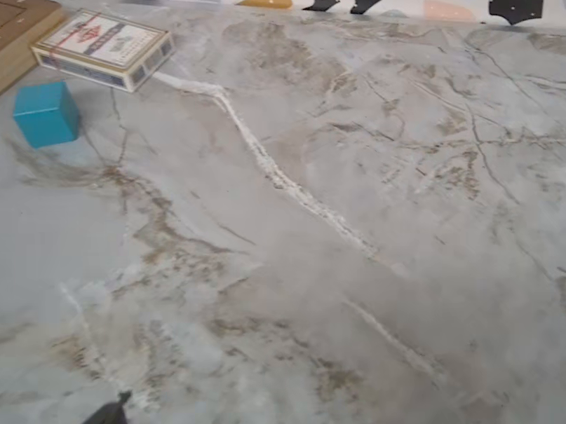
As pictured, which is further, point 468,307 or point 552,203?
point 552,203

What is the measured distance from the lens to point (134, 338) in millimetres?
274

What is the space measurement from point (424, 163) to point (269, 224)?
0.12 m

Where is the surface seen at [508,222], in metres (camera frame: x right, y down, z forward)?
(0.149, 0.007, 0.292)

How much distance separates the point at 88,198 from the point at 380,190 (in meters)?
0.19

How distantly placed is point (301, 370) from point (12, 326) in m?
0.15

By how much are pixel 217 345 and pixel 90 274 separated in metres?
0.09

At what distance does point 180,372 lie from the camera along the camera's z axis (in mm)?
261

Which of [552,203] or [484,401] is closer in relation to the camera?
[484,401]

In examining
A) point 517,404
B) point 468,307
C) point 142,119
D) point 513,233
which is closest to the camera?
point 517,404

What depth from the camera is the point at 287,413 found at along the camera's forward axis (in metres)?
0.24

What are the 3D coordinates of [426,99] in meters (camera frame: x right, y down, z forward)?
(0.118, -0.086, 0.366)

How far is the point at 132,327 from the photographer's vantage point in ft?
0.91

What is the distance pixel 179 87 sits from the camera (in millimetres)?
393

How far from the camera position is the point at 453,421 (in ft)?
0.76

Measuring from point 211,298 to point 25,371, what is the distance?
3.63 inches

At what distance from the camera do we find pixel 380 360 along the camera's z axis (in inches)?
9.94

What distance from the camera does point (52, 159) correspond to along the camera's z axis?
1.168 feet

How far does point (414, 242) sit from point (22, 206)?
0.819ft

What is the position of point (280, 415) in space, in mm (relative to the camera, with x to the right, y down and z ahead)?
(1, 91, 243)

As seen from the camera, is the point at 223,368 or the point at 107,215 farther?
the point at 107,215

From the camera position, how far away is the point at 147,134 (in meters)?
0.36

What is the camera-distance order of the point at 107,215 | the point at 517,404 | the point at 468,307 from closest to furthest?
1. the point at 517,404
2. the point at 468,307
3. the point at 107,215
